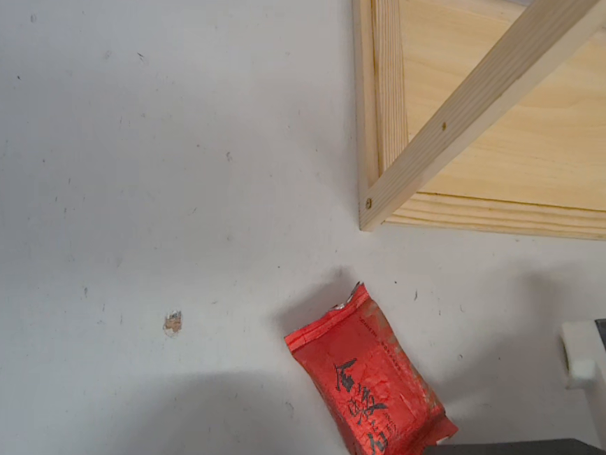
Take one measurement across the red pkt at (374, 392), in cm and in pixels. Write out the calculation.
Actual size: about 5.1 cm
Opposite edges: (334, 419), (413, 367)
Size in pixels = sqrt((413 - 334)^2 + (419 - 367)^2) = 95 px
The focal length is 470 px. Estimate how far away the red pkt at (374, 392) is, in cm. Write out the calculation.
Depth = focal length * actual size / size in pixels = 470 * 5.1 / 95 = 25.2 cm
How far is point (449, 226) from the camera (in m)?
0.31
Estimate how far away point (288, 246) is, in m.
0.29
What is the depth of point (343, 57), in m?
0.34
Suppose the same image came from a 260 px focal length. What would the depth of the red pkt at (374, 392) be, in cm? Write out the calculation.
Depth = focal length * actual size / size in pixels = 260 * 5.1 / 95 = 14.0 cm
